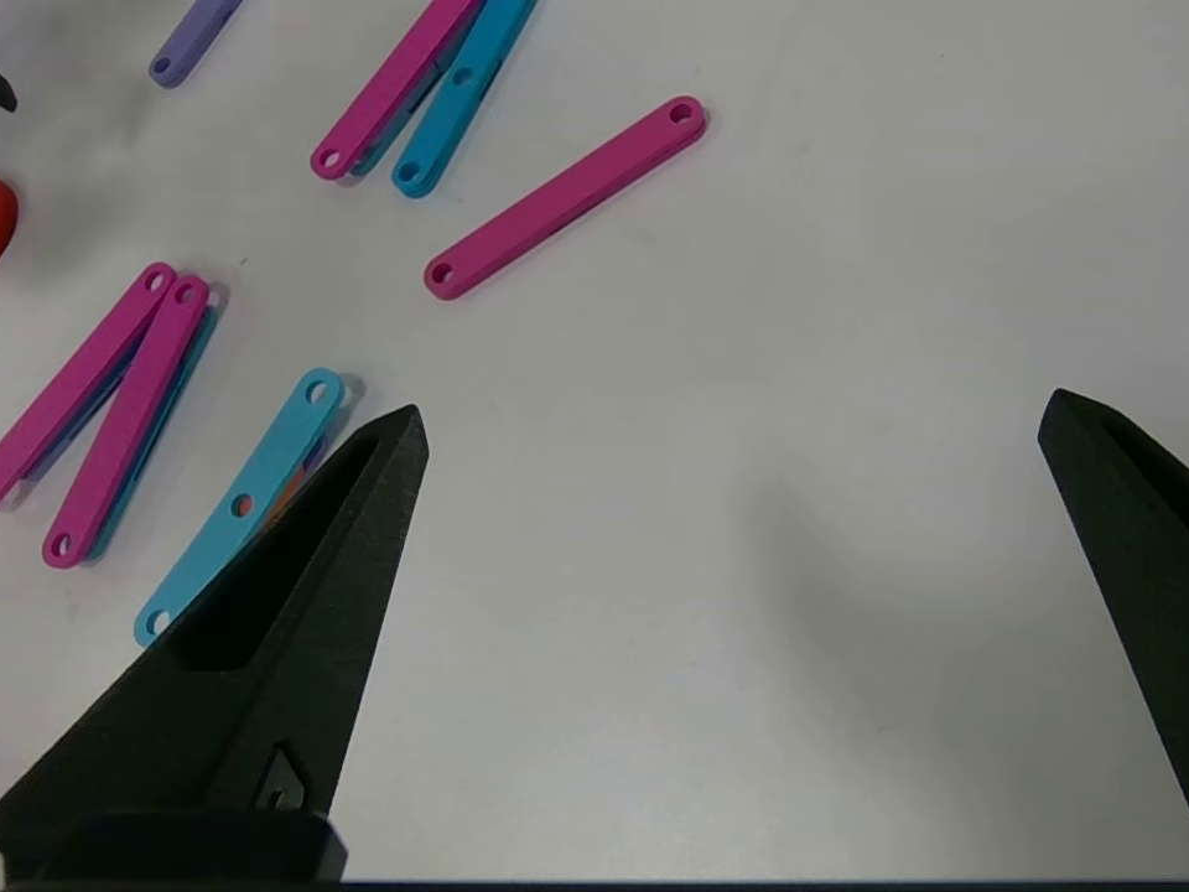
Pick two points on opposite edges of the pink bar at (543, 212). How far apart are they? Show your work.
Real size: about 12.7 cm
Edge pixels: (429, 289), (701, 107)
Size in pixels = sqrt((701 - 429)^2 + (289 - 107)^2) = 327 px
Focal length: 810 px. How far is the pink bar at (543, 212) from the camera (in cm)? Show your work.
Distance from the camera = focal length * real size / size in pixels = 810 * 12.7 / 327 = 31.5 cm
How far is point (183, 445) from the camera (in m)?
0.33
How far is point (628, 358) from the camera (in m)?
0.29
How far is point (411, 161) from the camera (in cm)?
33.7
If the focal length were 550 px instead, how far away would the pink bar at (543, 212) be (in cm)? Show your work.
Distance from the camera = focal length * real size / size in pixels = 550 * 12.7 / 327 = 21.4 cm
